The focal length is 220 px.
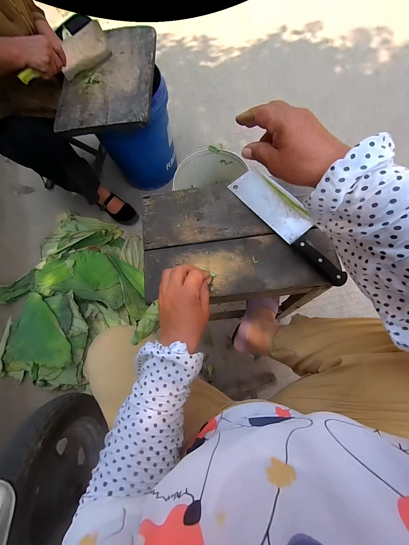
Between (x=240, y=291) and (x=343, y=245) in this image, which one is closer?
(x=343, y=245)

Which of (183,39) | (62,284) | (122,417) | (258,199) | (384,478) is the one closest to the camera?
(384,478)

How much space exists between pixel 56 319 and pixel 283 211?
83.3 centimetres

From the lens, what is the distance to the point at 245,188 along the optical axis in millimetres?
462

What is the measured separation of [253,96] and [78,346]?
152.7cm

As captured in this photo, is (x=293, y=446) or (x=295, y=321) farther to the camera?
(x=295, y=321)

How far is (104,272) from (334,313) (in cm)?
91.6

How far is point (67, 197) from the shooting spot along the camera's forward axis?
1.104m

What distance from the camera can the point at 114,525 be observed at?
0.741ft

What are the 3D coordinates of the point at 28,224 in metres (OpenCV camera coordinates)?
(-0.853, -0.234, 1.066)

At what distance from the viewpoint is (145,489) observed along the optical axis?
0.270 meters

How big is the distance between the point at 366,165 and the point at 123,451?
0.430 metres

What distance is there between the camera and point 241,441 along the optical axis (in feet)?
0.892

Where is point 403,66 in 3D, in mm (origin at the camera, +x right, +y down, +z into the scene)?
(1128, -1166, 1245)

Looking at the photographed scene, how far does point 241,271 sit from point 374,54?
1.932m

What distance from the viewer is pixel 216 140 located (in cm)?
116.8

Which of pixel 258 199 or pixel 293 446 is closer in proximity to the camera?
pixel 293 446

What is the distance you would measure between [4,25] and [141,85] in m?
0.360

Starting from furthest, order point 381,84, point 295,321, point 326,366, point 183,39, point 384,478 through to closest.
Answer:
1. point 183,39
2. point 381,84
3. point 295,321
4. point 326,366
5. point 384,478

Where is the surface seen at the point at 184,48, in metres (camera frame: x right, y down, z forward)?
(-0.133, -1.487, 1.457)

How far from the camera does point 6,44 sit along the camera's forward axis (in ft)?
1.765

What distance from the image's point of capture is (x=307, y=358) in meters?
0.430

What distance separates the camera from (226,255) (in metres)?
0.423
